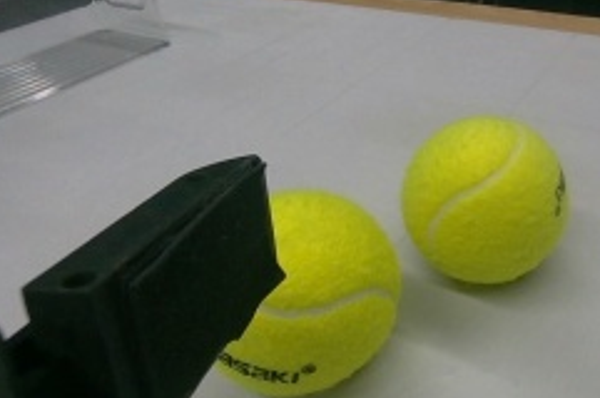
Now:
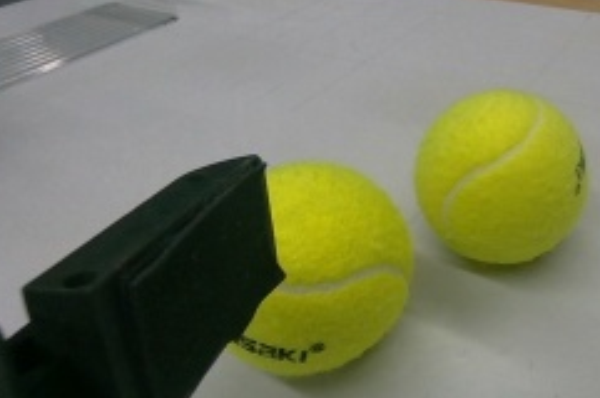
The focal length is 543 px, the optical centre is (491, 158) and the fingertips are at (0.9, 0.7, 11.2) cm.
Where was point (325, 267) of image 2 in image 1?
[315, 292]
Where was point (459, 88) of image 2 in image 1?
[446, 110]
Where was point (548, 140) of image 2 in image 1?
[529, 165]
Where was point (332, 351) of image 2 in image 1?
[323, 373]
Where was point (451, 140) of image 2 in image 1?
[436, 166]
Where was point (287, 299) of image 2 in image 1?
[279, 323]
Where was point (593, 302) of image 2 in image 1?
[577, 319]
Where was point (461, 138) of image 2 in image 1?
[445, 164]
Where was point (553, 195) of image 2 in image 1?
[534, 217]
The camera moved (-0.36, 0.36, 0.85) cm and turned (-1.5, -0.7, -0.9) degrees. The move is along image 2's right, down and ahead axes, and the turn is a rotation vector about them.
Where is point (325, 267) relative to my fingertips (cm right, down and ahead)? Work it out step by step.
Same point in image 1: (315, 292)
Lens distortion: small
Corrected for the turn = (315, 292) rotated by (1.5, 0.7, 0.9) degrees = (321, 274)
Disparity in y = 274 - 267 = 7 px, too small to triangulate
Depth by eye ≈ 14.5 cm
Right of the camera = (x - centre x) × depth / focal length = (325 - 491) × 14.5 / 543 = -4.4 cm
Down from the camera = (y - centre y) × depth / focal length = (267 - 158) × 14.5 / 543 = 2.9 cm
From the fingertips = (right, down, depth) - fingertips = (-4.4, 2.9, 14.5) - (0.9, 0.7, 11.2) = (-5.3, 2.2, 3.3) cm
Would the fingertips close on that exact spot? no
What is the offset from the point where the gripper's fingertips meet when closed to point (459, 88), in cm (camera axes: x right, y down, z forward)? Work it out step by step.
Same point in image 1: (446, 110)
Lens distortion: small
Corrected for the turn = (446, 110) rotated by (1.5, 0.7, 0.9) degrees = (453, 95)
Disparity in y = 95 - 88 = 7 px, too small to triangulate
Depth by eye ≈ 33.9 cm
Right of the camera = (x - centre x) × depth / focal length = (459 - 491) × 33.9 / 543 = -2.0 cm
Down from the camera = (y - centre y) × depth / focal length = (88 - 158) × 33.9 / 543 = -4.4 cm
From the fingertips = (right, down, depth) - fingertips = (-2.0, -4.4, 33.9) - (0.9, 0.7, 11.2) = (-2.9, -5.1, 22.7) cm
Would the fingertips close on that exact spot? no
